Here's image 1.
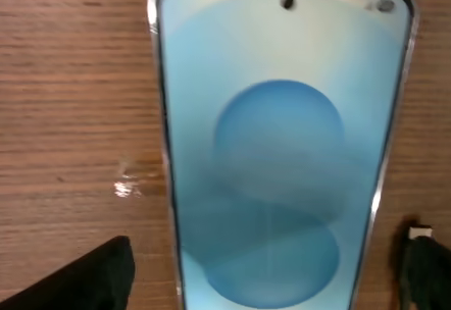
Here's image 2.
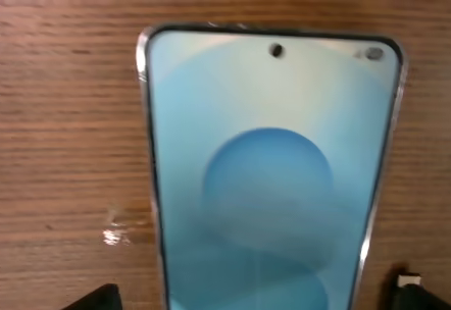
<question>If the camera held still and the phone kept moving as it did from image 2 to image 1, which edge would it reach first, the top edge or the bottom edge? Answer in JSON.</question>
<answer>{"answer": "the top edge"}</answer>
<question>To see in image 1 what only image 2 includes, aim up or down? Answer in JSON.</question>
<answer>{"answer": "up"}</answer>
